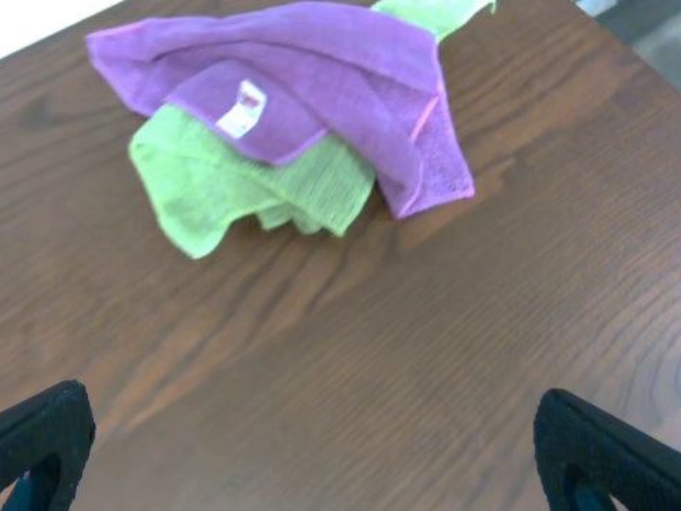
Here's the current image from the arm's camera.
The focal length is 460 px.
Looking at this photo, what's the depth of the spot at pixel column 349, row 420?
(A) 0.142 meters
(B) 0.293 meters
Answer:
(B) 0.293 meters
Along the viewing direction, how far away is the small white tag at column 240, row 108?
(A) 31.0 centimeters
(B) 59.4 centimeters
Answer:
(A) 31.0 centimeters
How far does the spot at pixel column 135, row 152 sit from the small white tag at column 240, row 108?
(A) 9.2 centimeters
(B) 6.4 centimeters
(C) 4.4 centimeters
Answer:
(A) 9.2 centimeters
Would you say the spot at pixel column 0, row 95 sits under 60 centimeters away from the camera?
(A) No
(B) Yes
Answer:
(B) Yes
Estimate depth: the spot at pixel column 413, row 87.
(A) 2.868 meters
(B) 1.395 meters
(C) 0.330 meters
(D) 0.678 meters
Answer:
(C) 0.330 meters
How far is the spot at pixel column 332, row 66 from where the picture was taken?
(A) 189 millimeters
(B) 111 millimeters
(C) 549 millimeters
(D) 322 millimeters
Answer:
(D) 322 millimeters
